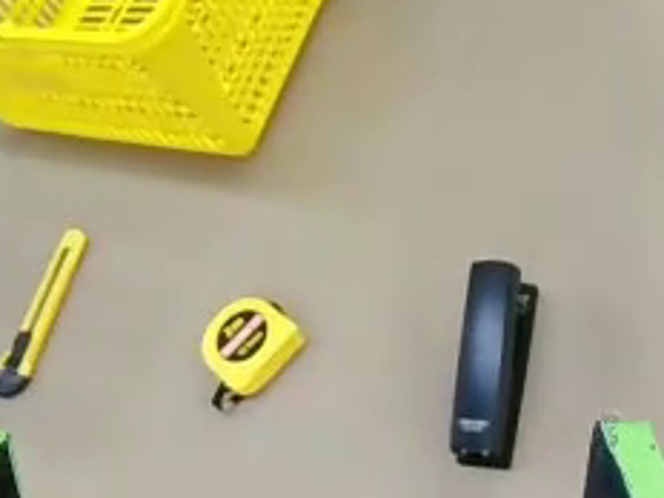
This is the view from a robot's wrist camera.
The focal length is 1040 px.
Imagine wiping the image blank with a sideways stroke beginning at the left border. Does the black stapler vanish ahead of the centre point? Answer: no
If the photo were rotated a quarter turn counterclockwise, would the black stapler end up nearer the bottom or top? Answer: top
